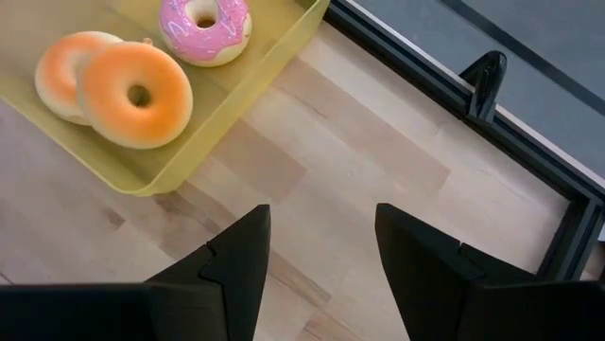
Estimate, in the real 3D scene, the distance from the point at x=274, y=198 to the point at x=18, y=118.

236 millimeters

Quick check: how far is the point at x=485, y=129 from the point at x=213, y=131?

256 millimeters

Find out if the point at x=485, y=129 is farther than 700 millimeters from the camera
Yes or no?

no

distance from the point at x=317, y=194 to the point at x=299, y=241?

45 millimeters

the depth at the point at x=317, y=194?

282 millimeters

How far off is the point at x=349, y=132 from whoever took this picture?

300 millimeters

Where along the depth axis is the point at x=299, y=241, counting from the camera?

270 millimeters

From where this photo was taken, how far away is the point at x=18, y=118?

268 millimeters

